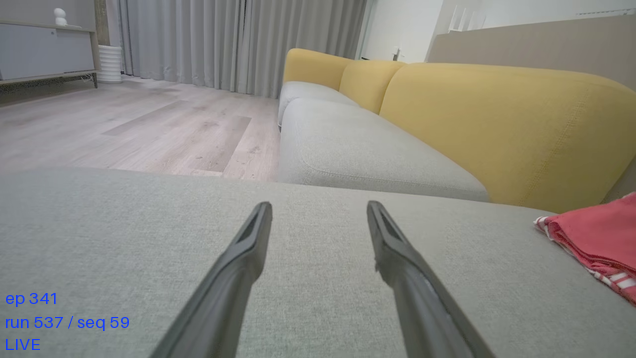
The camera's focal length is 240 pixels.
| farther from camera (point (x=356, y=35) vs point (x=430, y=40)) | point (x=356, y=35) |
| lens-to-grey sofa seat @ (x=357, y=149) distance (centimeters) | 65 |
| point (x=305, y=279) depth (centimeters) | 20 |
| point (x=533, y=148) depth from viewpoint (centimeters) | 62 |
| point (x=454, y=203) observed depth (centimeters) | 42 |
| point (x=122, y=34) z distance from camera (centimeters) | 282 |
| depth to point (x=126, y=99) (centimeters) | 201 |
